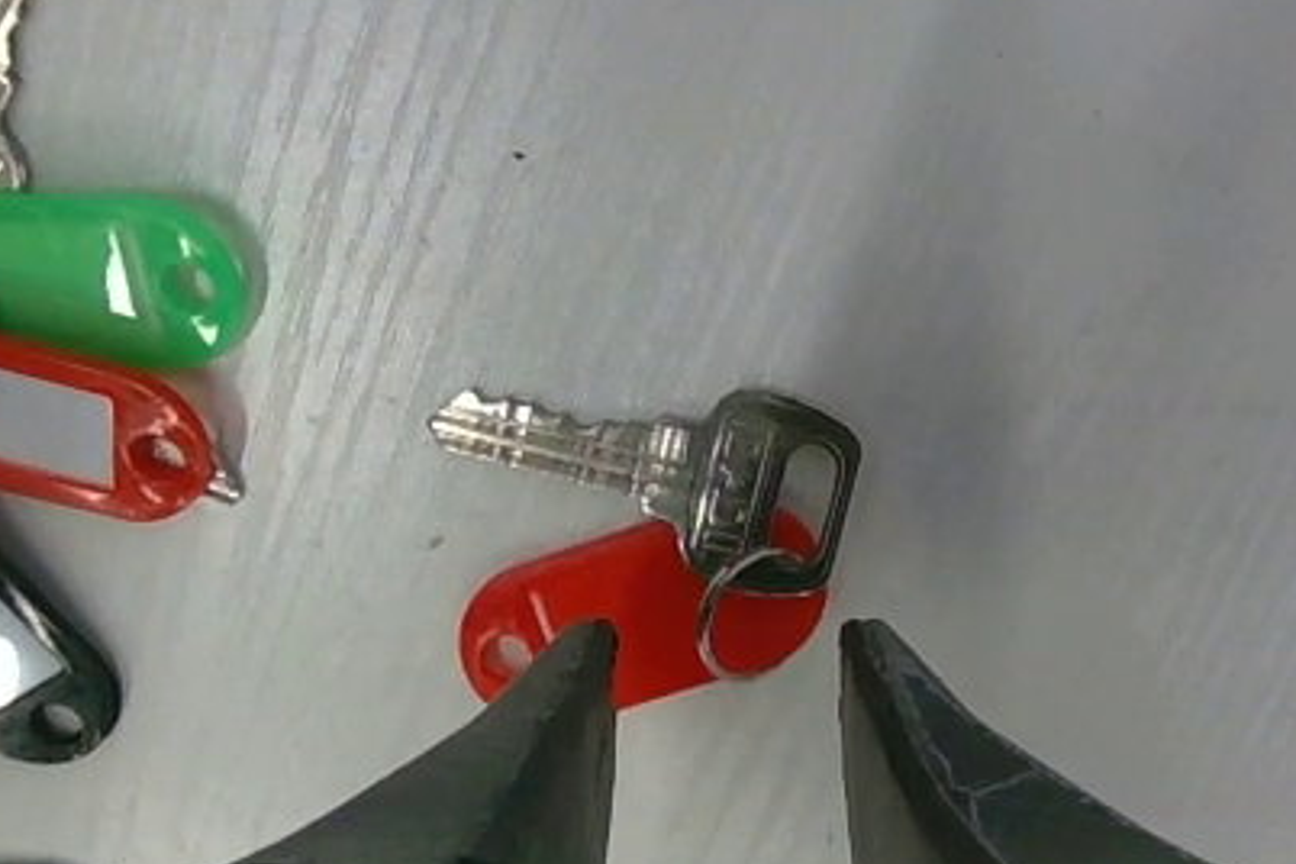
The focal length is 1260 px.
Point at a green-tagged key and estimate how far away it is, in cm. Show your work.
Pixel: (117, 278)
Endpoints: (40, 341), (59, 194)
Span in the image = sqrt((59 - 40)^2 + (341 - 194)^2) = 148 px
True span ≈ 1.8 cm
Depth = focal length * true span / span in the image = 1260 * 1.8 / 148 = 15.3 cm
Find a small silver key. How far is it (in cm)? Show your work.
Pixel: (714, 472)
Endpoints: (503, 399), (843, 520)
Span in the image = sqrt((843 - 503)^2 + (520 - 399)^2) = 361 px
True span ≈ 4.5 cm
Depth = focal length * true span / span in the image = 1260 * 4.5 / 361 = 15.7 cm
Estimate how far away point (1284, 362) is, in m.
0.151
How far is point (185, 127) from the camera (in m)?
0.148
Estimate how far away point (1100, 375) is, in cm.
15.2
